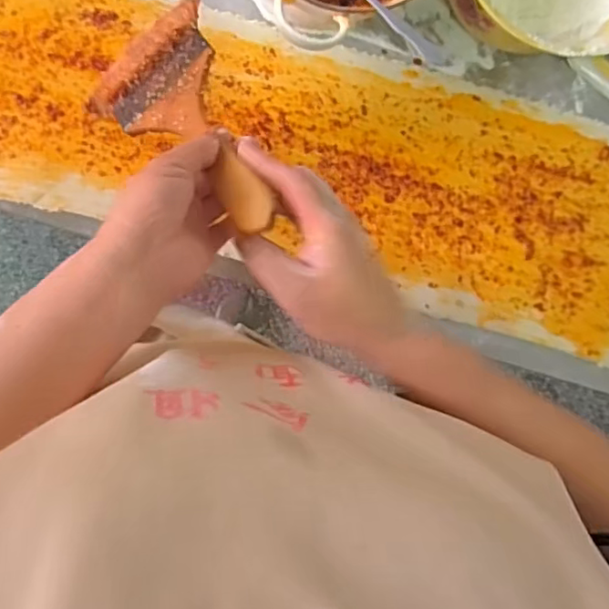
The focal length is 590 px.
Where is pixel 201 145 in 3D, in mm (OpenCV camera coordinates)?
(-68, -104, 363)

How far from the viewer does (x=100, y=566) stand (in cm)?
17.8

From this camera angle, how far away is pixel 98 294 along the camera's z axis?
12.24 inches

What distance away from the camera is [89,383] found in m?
0.309

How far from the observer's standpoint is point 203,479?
0.217 meters

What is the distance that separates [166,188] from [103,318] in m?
0.083

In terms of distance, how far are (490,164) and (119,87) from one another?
14.61 inches

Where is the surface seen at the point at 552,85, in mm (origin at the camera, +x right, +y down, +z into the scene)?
(245, -230, 628)

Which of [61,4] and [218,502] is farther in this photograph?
[61,4]

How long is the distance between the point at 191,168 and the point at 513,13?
1.353 feet

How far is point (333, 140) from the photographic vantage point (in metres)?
0.563

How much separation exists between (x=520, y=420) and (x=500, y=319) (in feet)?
0.889

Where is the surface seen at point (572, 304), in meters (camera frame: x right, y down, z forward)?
(0.255, -0.008, 0.649)

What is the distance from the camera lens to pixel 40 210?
1.678ft

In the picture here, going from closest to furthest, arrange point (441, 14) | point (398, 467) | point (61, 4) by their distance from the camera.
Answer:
point (398, 467), point (61, 4), point (441, 14)

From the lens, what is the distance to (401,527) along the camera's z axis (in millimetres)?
227

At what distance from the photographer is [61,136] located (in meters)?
0.503

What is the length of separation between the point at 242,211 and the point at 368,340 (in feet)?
0.349

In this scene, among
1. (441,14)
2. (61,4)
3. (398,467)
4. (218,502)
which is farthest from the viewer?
(441,14)

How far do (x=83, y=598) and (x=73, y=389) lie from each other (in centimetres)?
15.2

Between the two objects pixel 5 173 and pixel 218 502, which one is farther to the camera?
pixel 5 173

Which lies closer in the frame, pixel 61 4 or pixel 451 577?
pixel 451 577

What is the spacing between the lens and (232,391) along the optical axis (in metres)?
0.285
